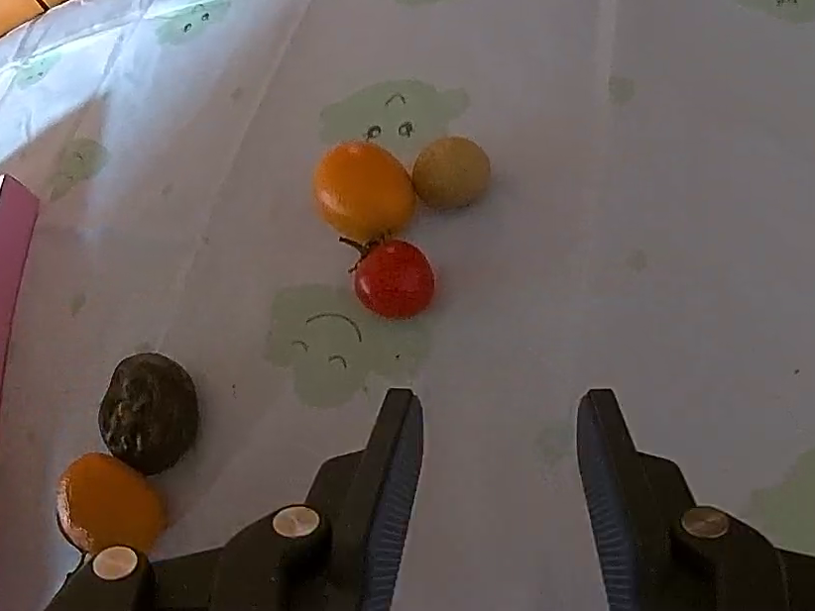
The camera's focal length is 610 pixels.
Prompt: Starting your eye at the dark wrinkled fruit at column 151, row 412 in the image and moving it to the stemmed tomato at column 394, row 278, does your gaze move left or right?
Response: Right

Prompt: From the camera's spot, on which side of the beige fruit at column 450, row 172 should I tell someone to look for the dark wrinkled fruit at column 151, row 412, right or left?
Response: Left

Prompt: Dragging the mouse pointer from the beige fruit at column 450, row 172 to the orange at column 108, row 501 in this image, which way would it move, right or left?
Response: Left

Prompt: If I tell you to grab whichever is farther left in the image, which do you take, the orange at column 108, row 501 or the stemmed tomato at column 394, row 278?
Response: The orange

